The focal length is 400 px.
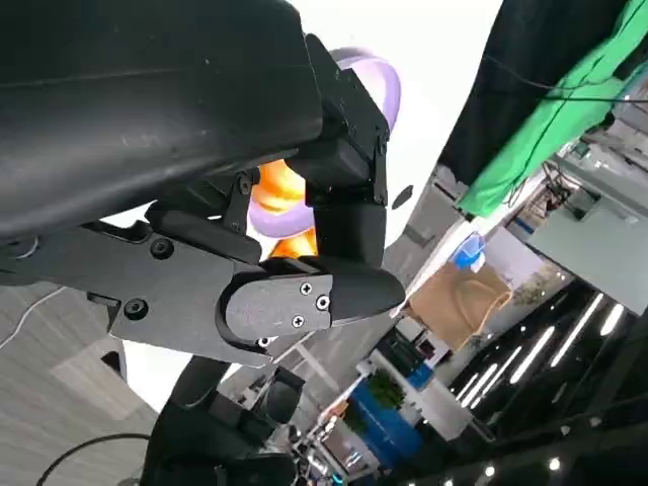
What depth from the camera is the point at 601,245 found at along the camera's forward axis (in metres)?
1.18

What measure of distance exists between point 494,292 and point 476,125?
2.405ft

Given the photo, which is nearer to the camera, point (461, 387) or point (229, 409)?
point (229, 409)

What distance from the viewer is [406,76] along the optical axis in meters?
0.43

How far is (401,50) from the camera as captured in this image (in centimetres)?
38.2

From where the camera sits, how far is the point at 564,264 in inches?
45.08

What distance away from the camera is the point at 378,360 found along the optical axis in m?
5.71

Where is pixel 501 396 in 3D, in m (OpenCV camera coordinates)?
(2.293, 2.031, 5.274)

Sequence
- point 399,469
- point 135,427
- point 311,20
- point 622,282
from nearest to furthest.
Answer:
point 311,20
point 622,282
point 135,427
point 399,469

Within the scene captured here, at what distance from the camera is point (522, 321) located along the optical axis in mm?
5712

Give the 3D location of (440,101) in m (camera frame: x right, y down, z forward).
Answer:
(0.151, -0.195, 0.540)

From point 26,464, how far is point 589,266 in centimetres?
225.5

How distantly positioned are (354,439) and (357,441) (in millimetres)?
51

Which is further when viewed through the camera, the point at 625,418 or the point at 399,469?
the point at 399,469

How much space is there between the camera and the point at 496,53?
0.69 meters

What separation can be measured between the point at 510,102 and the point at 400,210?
0.939 feet

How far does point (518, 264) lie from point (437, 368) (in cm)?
191.3

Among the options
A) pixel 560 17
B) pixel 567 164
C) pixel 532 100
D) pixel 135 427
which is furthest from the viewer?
pixel 135 427

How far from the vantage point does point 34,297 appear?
44.24 inches

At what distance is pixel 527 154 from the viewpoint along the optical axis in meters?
0.80

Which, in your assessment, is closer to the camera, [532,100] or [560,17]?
[560,17]

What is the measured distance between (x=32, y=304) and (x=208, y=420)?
1.13 m

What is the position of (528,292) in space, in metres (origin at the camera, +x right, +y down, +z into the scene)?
(2.855, 0.687, 5.709)
